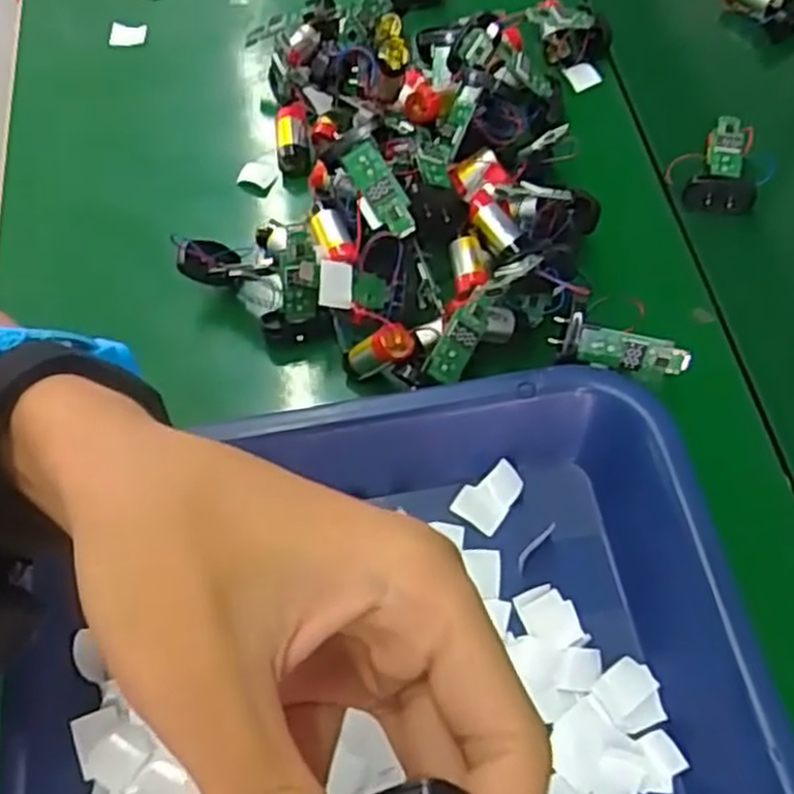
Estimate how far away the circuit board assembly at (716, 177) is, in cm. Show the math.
Endpoints: (721, 115), (721, 213)
Physical size ≈ 4.9 cm
Apparent size = 213 − 115 = 98 px
Focal length ≈ 800 px
Distance = focal length × physical size / apparent size = 800 × 4.9 / 98 = 40.0 cm
